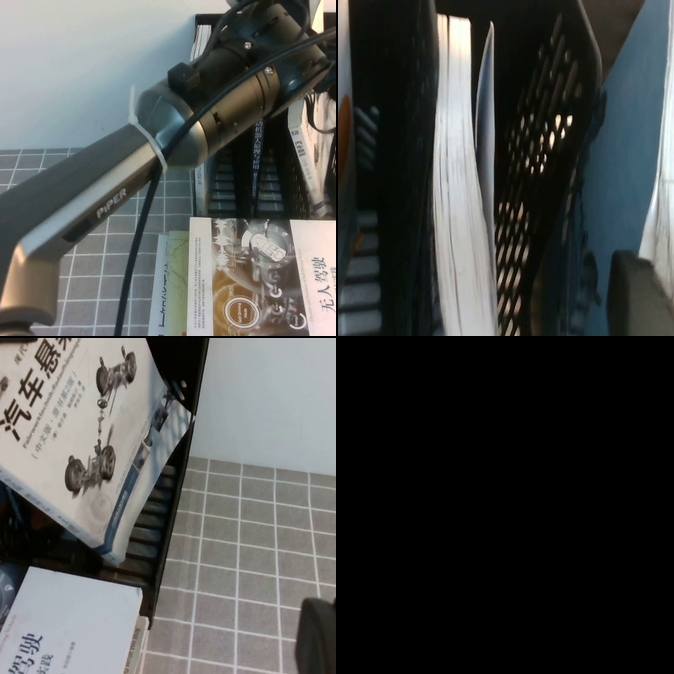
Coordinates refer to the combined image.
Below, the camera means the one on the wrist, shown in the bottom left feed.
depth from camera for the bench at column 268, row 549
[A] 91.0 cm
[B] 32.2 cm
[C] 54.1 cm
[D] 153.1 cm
C
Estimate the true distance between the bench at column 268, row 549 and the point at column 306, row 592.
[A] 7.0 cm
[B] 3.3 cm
A
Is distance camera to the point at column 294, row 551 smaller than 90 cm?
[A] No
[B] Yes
B
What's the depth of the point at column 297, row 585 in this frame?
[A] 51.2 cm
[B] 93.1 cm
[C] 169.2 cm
A
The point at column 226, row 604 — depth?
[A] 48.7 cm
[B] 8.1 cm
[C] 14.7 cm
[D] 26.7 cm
A
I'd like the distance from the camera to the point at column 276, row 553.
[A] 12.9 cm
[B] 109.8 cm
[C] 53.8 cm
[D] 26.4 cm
C
